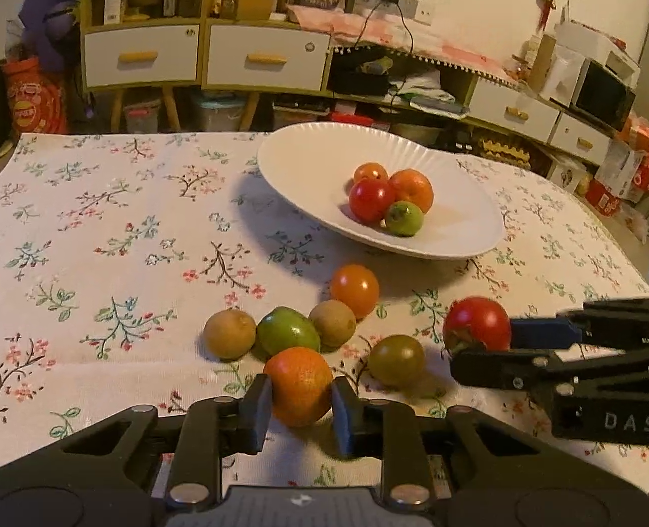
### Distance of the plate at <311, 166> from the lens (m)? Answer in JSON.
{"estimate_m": 0.325}

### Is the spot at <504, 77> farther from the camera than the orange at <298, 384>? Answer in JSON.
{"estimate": true}

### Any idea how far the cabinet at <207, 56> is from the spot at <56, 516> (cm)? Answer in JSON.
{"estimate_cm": 117.3}

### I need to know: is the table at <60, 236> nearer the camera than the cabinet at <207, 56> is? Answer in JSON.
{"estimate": true}

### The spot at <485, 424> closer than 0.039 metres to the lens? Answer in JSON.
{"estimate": false}

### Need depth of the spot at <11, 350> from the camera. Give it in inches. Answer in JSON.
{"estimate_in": 6.1}

